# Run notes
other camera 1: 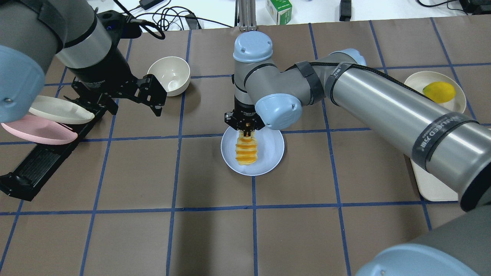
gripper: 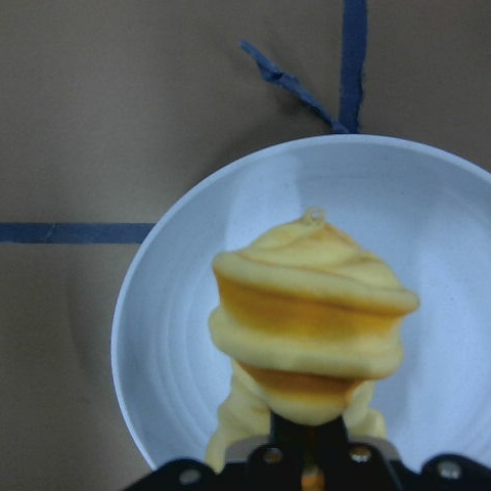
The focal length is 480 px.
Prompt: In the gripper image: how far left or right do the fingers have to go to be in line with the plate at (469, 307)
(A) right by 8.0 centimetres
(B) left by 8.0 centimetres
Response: (A) right by 8.0 centimetres

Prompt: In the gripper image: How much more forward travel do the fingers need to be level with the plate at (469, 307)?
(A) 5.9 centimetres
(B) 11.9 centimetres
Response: (A) 5.9 centimetres

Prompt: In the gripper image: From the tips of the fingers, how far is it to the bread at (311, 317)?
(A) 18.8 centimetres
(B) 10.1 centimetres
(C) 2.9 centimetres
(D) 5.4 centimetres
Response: (D) 5.4 centimetres

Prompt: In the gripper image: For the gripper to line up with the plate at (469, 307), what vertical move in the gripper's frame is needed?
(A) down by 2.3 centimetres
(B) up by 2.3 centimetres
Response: (B) up by 2.3 centimetres

